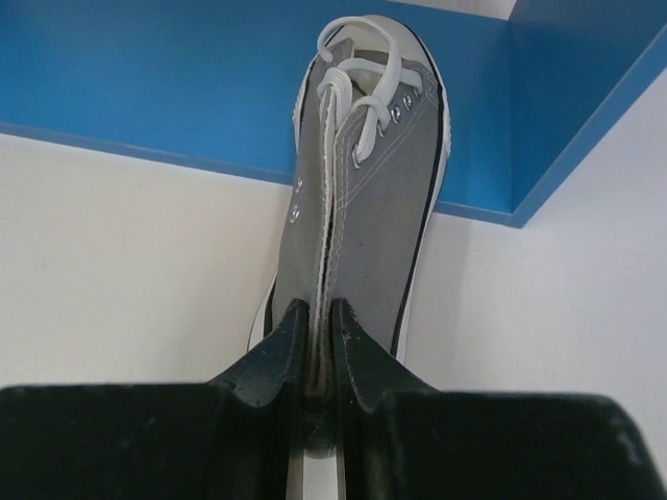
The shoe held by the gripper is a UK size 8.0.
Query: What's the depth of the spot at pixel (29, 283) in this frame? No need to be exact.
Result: 0.23 m
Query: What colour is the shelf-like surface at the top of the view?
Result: The surface at the top is blue.
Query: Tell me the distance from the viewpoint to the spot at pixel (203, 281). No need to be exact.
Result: 0.23 m
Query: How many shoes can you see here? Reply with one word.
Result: One
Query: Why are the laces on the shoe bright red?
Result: They aren't red; they're white.
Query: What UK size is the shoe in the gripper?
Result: UK size 8.0
